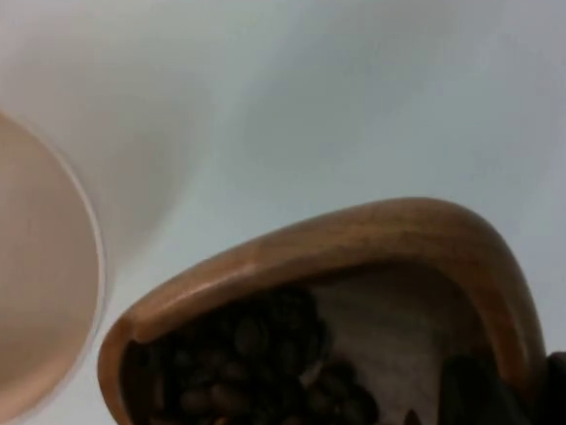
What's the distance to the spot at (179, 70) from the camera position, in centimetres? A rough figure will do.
37 cm

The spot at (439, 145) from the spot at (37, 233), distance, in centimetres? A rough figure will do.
25 cm

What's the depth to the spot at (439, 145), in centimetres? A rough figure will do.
37 cm

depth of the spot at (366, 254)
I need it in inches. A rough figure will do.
4 in

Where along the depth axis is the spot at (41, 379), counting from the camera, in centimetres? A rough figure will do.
35 cm

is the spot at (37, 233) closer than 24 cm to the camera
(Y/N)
N

